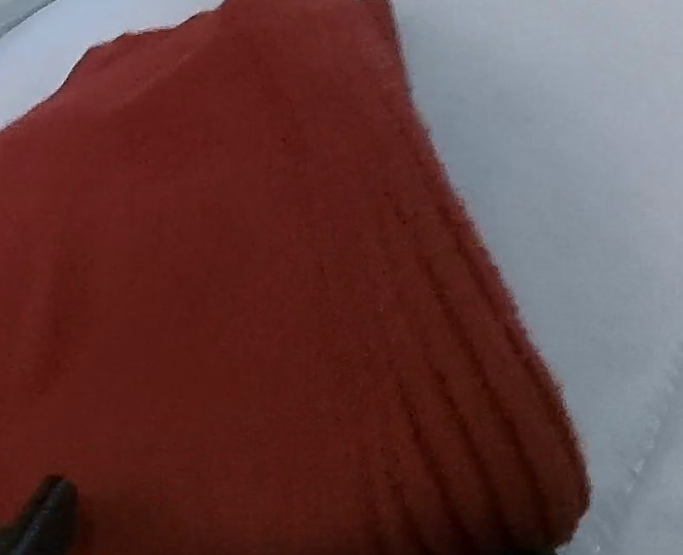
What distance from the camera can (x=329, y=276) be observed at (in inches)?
4.18

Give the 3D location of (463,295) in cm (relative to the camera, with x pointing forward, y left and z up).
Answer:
(9.6, -2.3, -0.3)

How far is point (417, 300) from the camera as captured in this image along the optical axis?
3.87 inches

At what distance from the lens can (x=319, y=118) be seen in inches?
4.98

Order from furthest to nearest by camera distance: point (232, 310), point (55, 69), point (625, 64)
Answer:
point (55, 69), point (625, 64), point (232, 310)

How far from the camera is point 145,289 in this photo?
118 mm

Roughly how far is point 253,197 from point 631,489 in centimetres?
10.8

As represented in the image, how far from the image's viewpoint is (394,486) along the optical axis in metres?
0.085

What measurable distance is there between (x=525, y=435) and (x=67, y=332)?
107 millimetres

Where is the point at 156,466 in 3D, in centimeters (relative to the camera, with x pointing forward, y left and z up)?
(9.7, 3.7, -3.8)

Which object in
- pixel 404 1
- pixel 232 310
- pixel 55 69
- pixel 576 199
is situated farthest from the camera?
pixel 55 69

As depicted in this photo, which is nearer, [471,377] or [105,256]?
[471,377]

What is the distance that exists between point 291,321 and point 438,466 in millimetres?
41

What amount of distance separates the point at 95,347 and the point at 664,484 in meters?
0.135

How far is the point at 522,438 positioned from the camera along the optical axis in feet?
0.267

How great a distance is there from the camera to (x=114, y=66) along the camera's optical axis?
0.677 feet

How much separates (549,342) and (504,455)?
4.5cm

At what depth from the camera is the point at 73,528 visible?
0.091 meters

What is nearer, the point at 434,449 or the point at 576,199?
the point at 434,449

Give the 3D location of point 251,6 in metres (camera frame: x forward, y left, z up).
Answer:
(0.161, 0.027, 0.093)

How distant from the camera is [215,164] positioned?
0.130 metres

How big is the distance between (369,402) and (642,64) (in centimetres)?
16.6

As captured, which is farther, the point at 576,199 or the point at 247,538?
the point at 576,199
